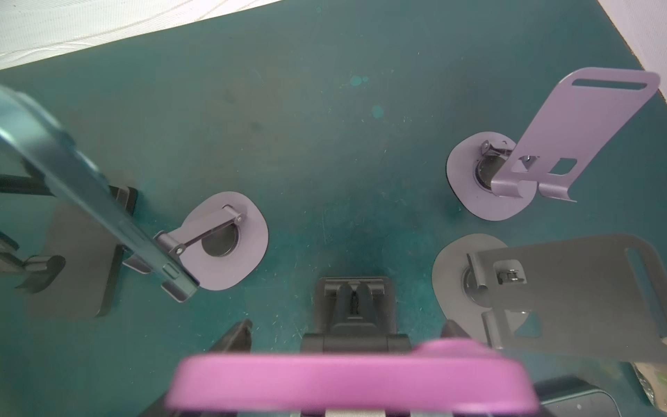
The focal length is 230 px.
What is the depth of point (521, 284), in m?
0.145
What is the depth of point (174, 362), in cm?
20.0
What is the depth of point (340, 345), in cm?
10.1
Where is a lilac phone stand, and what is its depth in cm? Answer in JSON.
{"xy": [219, 244], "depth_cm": 21.7}
